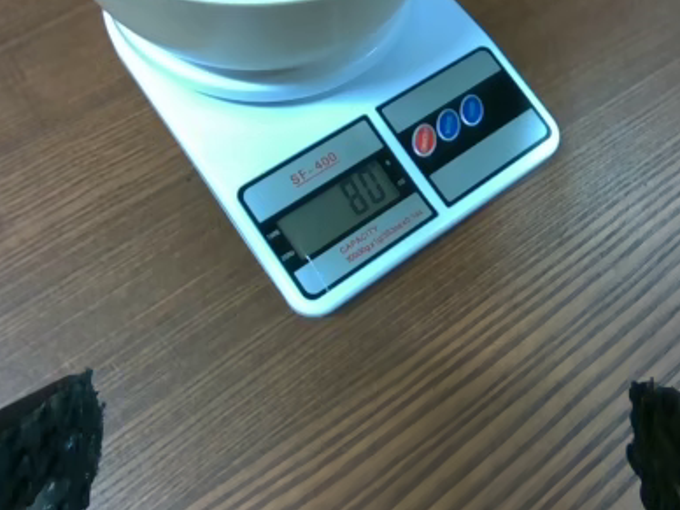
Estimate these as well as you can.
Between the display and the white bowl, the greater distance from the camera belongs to the display.
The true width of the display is 2.0 centimetres.
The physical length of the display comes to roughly 5.1 centimetres.
